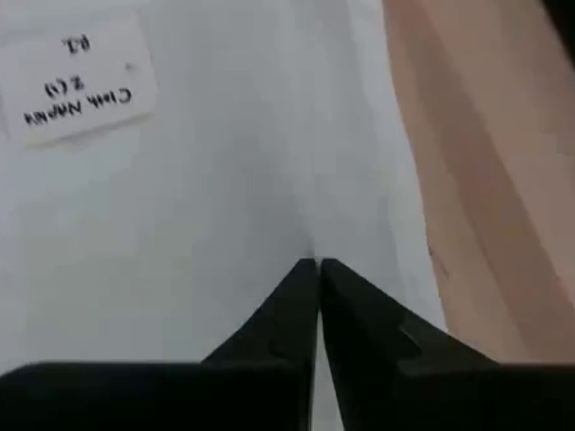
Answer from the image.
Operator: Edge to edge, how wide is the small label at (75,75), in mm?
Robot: My estimate is 37 millimeters.
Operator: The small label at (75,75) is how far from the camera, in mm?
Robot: I'd say 150 millimeters.
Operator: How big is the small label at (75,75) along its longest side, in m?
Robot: It measures roughly 0.054 meters.
